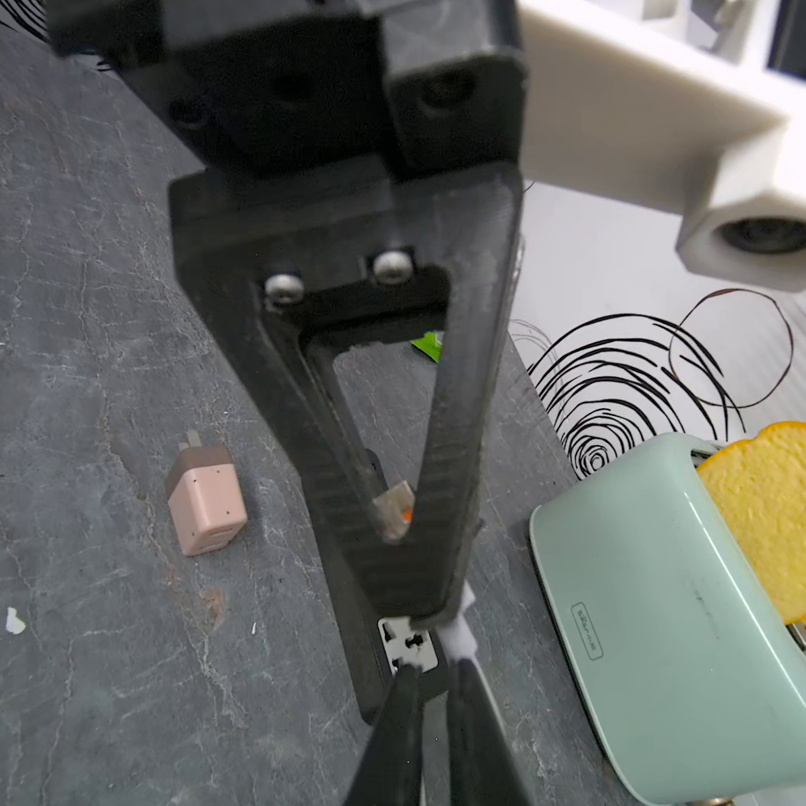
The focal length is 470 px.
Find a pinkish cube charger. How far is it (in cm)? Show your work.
Position in the image: (209, 515)
Endpoints: (169, 506), (239, 488)
Apparent size = √((239 − 169)² + (506 − 488)²) = 72 px
Physical size ≈ 4.0 cm
Distance = focal length × physical size ÷ apparent size = 470 × 4.0 ÷ 72 = 26.1 cm
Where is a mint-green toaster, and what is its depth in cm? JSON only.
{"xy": [729, 703], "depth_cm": 29.2}
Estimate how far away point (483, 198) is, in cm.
8.0
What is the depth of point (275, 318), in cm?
9.3
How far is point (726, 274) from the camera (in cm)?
11.0
